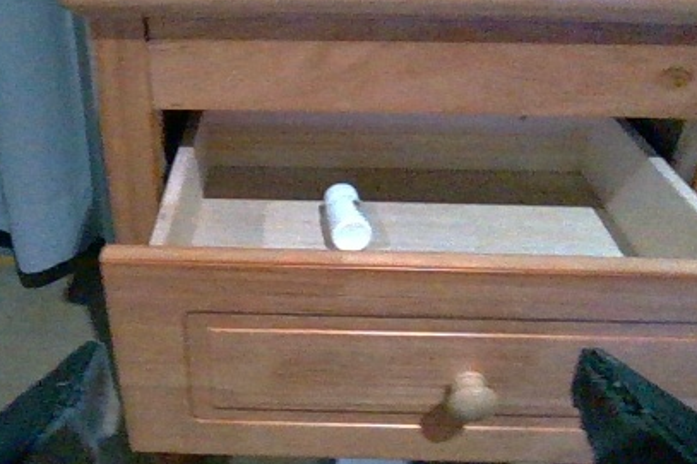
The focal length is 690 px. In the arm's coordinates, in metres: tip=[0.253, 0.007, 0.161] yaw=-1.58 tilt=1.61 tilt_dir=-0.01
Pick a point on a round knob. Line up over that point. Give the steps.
Round knob: at (468, 399)
Where the gripper would land: below the image
Gap right in the image ≈ 0.105 m
Gap up in the image ≈ 0.219 m
Image right, in the arm's axes = (cos(yaw), sin(yaw)) = (cos(-1.58), sin(-1.58)) = (-0.009, -1.000)
Image up, in the arm's axes = (-sin(yaw), cos(yaw)) = (1.000, -0.009)
Move = gap right · image right + gap up · image up = 0.105 · (-0.009, -1.000) + 0.219 · (1.000, -0.009) = (0.218, -0.107) m
Goal = tip + move = (0.253, 0.007) + (0.218, -0.107) = (0.471, -0.100) m
Distance to move = √(0.218² + (-0.107)²) = 0.243 m
Lined up before moving (within 0.02 m)? 0.243 ≥ 0.02, so no
